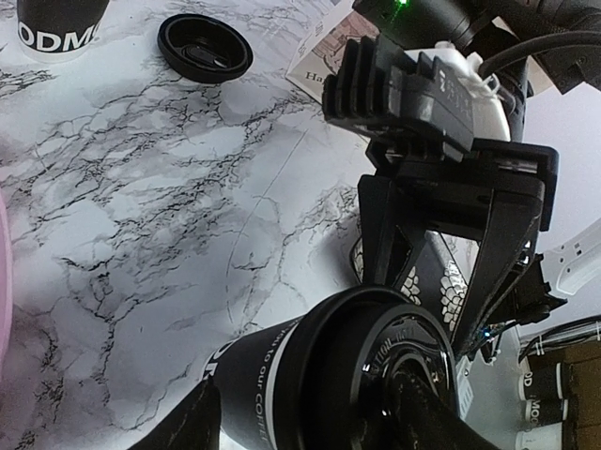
### Would you say the end effector should go up or down, in its camera view, to point directly at the black lid @ (203,49)?
[A] up
[B] down
[A]

### What is the distance that the fingertips are from the cup @ (69,35)?
[A] 9.8 inches
[B] 5.8 inches
[C] 16.6 inches
[A]

### If I wanted my jaws lined up with the black lid @ (203,49), how far would I slide sideways?
[A] 3.9 inches right
[B] 3.9 inches left
[B]

